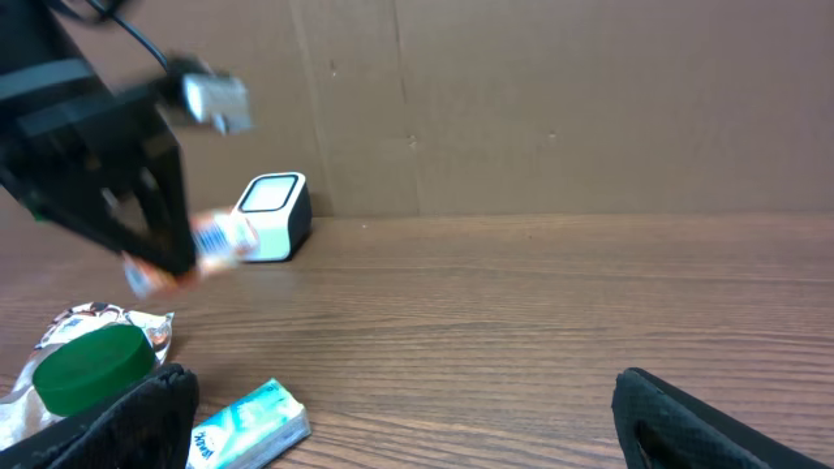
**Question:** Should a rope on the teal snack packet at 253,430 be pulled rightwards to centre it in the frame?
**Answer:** yes

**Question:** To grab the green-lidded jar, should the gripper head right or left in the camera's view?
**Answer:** left

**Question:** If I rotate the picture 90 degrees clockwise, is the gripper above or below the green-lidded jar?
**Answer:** below

